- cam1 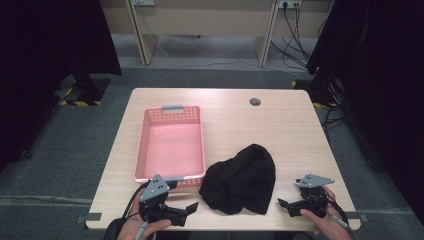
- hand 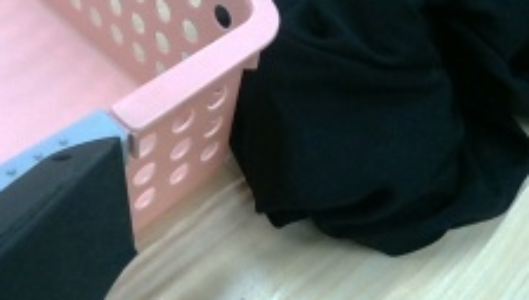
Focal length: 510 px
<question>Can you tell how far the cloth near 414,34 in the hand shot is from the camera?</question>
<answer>The camera is 17.4 centimeters from the cloth near 414,34 in the hand shot.</answer>
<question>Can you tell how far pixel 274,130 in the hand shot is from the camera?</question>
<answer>18.1 centimeters from the camera.</answer>
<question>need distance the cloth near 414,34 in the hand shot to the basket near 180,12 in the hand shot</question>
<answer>~8.6 centimeters</answer>
